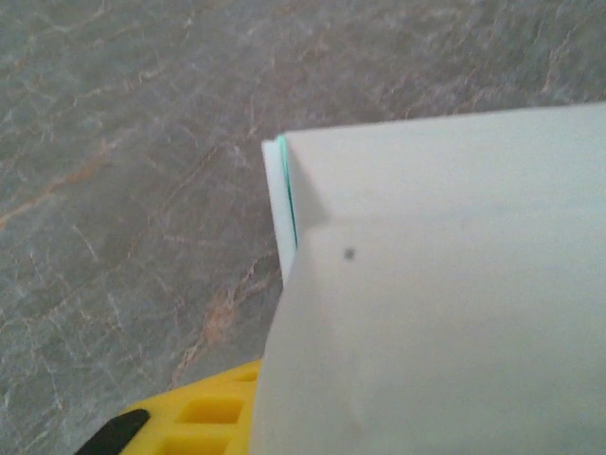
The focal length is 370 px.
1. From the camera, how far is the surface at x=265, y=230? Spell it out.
seventeen centimetres
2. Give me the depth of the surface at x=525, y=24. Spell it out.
twenty-two centimetres
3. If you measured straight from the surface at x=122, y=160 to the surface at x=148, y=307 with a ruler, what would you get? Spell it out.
eight centimetres
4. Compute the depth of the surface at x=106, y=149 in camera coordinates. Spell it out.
eighteen centimetres
